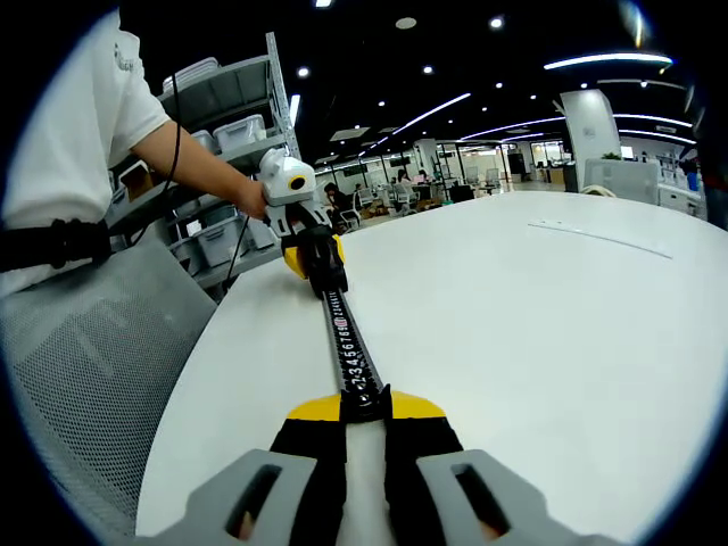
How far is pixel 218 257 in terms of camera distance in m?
1.220

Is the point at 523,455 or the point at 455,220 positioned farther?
the point at 455,220

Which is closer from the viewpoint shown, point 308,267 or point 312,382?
point 312,382

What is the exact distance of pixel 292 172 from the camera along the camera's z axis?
0.306 meters

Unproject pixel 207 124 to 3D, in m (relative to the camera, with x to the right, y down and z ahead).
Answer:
(-1.180, -1.173, 1.197)

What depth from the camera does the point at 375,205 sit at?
17.543 ft

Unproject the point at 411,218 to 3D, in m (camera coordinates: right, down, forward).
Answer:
(0.130, -0.190, 0.687)

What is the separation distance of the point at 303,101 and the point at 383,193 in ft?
9.333

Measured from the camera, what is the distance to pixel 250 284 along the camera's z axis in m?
0.468

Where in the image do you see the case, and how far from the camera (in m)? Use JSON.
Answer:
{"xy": [323, 262], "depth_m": 0.284}

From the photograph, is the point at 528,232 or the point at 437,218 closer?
the point at 528,232

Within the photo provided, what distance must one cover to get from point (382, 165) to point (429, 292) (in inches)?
229.49

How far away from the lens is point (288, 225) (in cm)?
34.4

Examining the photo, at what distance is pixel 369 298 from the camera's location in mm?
261

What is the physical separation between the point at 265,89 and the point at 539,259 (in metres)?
1.778

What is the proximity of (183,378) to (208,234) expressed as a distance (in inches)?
49.94

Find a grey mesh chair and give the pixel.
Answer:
(102,364)

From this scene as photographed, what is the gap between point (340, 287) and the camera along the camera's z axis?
287 mm

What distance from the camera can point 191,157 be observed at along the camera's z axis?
0.284 meters

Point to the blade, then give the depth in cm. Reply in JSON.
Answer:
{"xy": [347, 347], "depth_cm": 16.9}
